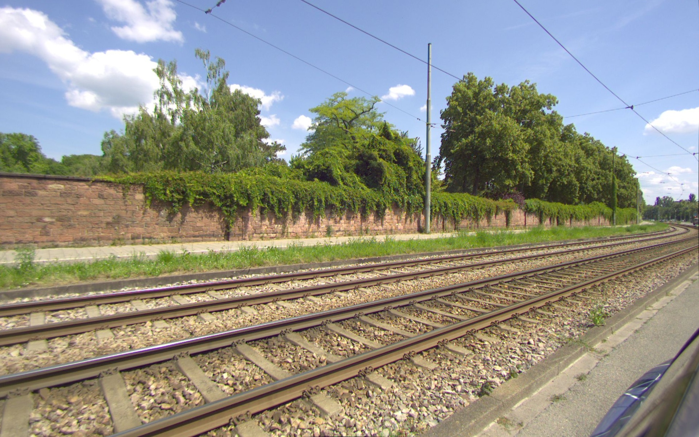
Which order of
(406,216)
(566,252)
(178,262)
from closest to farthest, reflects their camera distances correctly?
(178,262)
(566,252)
(406,216)

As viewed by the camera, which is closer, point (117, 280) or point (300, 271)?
point (117, 280)

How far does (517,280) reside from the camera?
8.69 meters

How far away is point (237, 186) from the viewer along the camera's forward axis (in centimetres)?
1420

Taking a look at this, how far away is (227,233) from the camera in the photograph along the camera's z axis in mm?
14260

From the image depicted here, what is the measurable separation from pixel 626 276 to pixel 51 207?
638 inches

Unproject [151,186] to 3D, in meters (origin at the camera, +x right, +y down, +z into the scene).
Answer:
(-6.61, -0.91, 12.35)

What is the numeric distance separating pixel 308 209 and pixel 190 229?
17.7 ft

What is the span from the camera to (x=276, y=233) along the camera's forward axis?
15817 mm

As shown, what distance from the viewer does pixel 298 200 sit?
53.4 feet

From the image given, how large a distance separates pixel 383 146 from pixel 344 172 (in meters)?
3.63

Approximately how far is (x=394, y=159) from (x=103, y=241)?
50.5 ft

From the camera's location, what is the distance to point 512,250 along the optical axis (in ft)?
50.2

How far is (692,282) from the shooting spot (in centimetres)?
853

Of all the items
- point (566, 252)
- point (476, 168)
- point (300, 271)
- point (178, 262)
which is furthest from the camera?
point (476, 168)

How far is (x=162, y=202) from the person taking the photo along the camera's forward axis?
12.7 m

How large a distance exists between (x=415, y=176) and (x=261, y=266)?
49.1 ft

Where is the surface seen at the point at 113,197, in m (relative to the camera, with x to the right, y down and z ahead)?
(-7.56, -0.54, 11.78)

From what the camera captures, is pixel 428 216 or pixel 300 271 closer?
pixel 300 271

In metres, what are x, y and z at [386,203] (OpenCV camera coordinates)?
(2.32, -0.61, 20.34)

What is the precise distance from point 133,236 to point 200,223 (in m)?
2.25

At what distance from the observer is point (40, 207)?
10.6 metres

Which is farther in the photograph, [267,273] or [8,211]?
[8,211]
